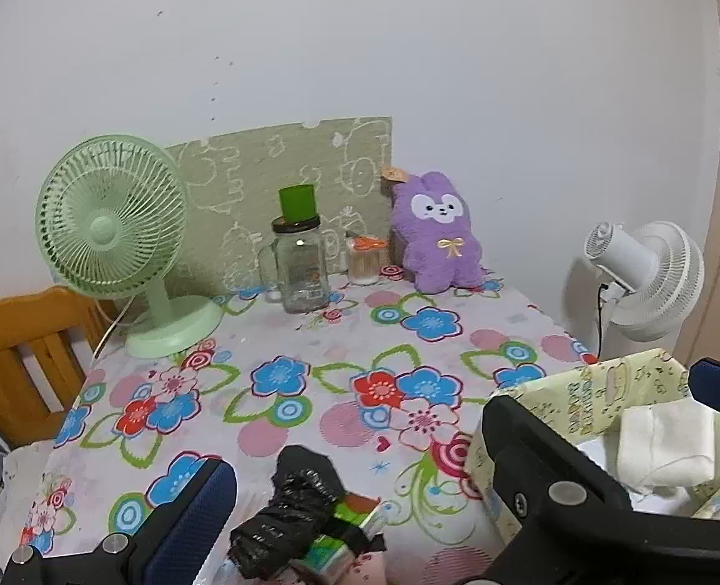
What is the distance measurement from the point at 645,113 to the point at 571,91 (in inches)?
10.52

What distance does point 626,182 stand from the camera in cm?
77.3

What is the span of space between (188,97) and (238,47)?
0.12 m

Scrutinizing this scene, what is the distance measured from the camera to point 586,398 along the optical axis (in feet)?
0.86

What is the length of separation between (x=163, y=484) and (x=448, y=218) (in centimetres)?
54.7

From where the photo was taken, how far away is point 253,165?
0.62m

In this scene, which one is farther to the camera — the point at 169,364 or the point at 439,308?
the point at 439,308

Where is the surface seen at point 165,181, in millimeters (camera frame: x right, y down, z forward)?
(-232, -140, 407)

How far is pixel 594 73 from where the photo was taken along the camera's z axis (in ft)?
2.11

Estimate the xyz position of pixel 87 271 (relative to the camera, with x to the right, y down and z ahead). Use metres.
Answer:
(-0.346, -0.041, 0.398)

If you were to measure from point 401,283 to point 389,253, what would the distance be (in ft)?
0.32

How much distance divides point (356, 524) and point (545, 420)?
16.3 cm

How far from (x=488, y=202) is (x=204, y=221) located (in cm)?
53.7

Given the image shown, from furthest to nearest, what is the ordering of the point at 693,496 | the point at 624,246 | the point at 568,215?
the point at 568,215 → the point at 624,246 → the point at 693,496

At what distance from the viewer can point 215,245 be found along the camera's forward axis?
65.4 cm

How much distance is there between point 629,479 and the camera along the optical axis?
8.94 inches

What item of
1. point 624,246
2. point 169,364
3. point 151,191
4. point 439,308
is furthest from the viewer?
point 624,246

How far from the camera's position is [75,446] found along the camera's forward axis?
0.34 meters

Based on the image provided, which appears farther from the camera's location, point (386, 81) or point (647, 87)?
point (647, 87)

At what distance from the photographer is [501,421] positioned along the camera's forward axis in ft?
0.30

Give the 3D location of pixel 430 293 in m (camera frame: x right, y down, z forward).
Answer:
(0.113, 0.001, 0.610)

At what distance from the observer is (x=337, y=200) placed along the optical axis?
673 mm
